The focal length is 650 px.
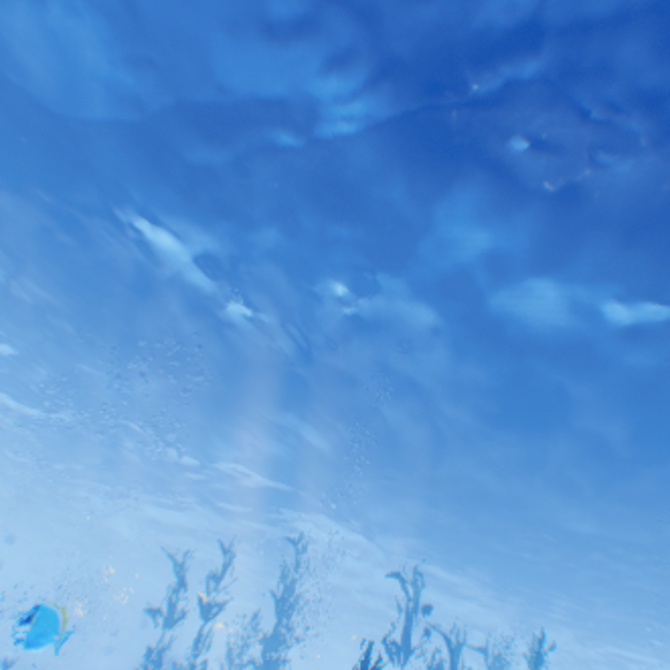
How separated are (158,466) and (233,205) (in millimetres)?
17128

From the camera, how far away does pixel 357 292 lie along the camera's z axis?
13.7m

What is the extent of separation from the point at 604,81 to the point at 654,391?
7.03m

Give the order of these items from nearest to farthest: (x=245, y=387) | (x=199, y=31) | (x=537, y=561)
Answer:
1. (x=199, y=31)
2. (x=245, y=387)
3. (x=537, y=561)

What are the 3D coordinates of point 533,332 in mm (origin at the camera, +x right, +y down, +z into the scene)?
(3993, 19, 12934)

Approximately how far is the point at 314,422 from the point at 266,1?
12045 millimetres

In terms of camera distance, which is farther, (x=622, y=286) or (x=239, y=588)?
(x=239, y=588)

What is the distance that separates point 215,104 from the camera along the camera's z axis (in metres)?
11.1

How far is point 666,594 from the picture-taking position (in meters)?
21.4

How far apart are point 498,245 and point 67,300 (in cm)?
1190

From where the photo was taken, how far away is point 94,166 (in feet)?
43.4

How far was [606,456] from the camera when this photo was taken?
15661 mm

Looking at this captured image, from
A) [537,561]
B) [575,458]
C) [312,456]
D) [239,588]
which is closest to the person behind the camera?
[575,458]

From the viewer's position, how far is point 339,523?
2585cm

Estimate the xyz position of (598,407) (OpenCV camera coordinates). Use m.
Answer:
(5.91, 1.68, 14.20)

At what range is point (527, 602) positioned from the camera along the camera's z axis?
26789 millimetres

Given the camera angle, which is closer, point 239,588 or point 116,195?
point 116,195

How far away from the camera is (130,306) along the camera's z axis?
17088 millimetres

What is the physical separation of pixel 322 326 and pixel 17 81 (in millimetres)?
7359

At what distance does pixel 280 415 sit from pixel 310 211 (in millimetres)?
8721

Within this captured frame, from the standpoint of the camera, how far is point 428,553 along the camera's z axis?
25.6 metres

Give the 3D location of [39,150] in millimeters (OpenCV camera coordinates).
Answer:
(-5736, -3490, 13371)

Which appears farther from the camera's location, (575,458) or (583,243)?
(575,458)
